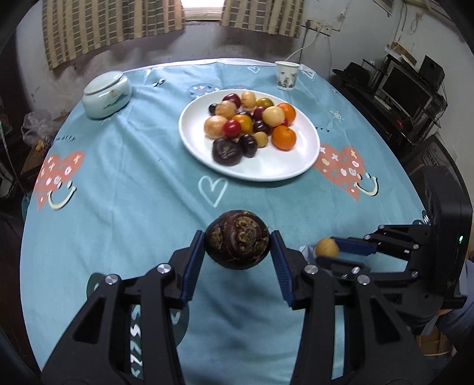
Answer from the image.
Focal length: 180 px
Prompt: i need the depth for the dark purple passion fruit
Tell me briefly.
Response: Roughly 10.8 cm from the viewpoint.

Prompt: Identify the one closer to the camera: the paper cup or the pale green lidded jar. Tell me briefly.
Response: The pale green lidded jar, by the look of it.

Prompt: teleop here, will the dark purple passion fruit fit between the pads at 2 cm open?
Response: No

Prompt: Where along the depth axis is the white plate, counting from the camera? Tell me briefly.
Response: It's about 28.7 cm away.

